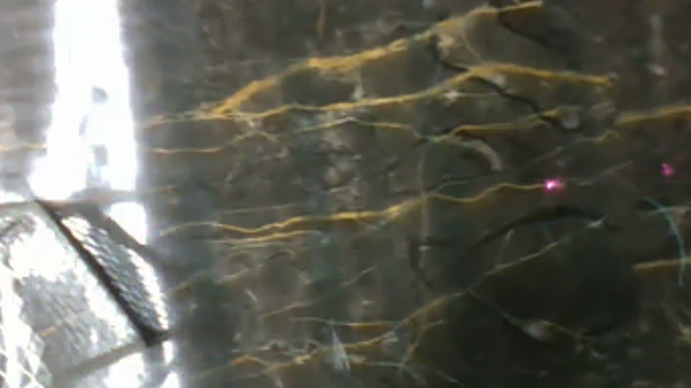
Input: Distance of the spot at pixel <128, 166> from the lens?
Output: around 30.1 centimeters
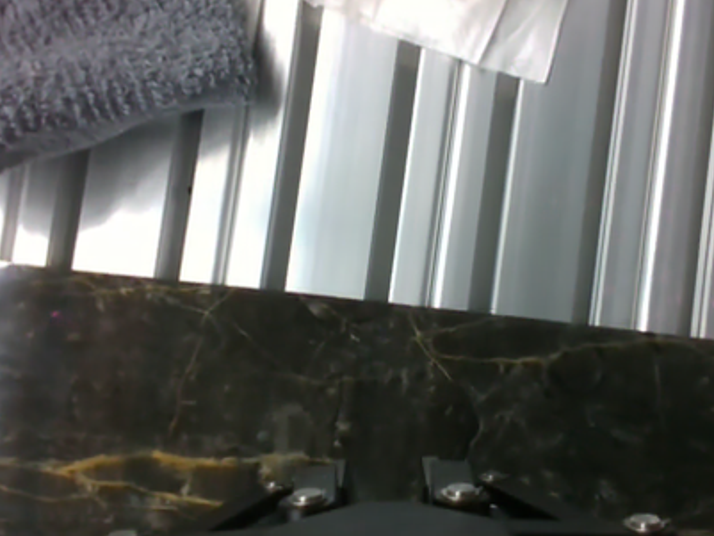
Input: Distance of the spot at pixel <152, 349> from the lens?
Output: around 30.6 centimeters
